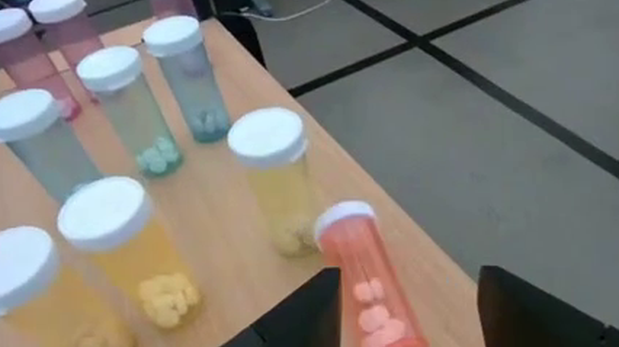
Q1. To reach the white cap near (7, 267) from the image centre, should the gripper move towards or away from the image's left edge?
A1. towards

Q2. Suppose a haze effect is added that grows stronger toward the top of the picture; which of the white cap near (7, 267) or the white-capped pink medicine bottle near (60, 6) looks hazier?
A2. the white-capped pink medicine bottle

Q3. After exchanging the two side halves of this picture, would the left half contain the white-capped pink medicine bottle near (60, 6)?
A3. no

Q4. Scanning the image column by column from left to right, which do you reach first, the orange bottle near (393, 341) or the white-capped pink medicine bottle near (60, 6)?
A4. the white-capped pink medicine bottle

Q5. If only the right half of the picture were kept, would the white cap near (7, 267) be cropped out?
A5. yes

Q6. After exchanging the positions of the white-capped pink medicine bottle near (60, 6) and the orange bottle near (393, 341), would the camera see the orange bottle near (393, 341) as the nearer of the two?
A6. no

